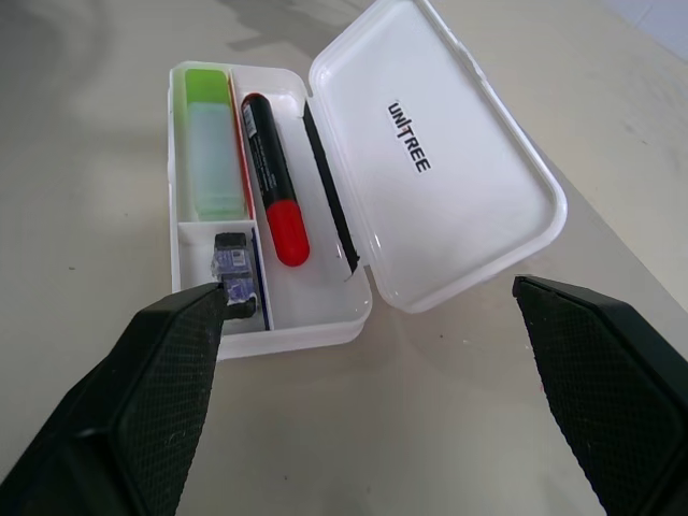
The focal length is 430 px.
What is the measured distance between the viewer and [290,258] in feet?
0.681

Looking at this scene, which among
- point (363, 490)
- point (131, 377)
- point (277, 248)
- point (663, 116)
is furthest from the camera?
point (663, 116)

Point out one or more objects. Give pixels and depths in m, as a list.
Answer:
- green marker [211,141]: 0.244 m
- red marker [271,176]: 0.226 m

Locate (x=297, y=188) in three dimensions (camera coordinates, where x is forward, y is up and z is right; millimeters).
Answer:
(246, 40, -24)

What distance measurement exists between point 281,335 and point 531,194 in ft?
0.376

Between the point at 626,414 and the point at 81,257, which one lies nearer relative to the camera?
the point at 626,414

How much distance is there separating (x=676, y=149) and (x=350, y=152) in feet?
1.143

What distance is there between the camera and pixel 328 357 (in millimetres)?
189

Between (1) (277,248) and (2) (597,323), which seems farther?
(1) (277,248)

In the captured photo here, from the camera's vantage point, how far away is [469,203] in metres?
0.184

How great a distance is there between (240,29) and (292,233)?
221 mm

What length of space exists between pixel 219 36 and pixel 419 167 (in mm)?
218

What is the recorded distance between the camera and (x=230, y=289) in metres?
0.185

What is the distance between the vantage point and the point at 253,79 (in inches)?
11.23

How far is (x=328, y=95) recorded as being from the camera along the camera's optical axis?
27.6 centimetres

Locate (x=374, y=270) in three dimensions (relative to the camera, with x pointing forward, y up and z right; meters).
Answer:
(0.212, -0.006, 0.018)

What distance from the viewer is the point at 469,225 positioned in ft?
0.594

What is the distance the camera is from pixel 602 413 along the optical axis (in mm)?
70
